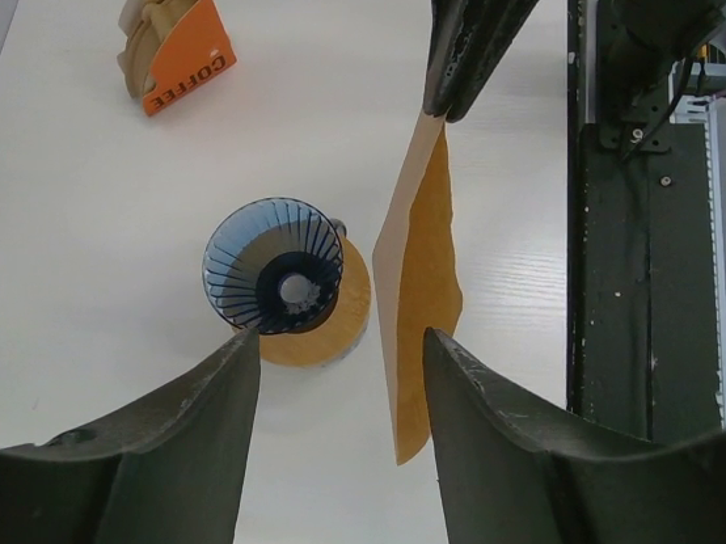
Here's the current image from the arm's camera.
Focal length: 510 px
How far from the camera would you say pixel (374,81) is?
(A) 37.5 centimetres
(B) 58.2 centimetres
(B)

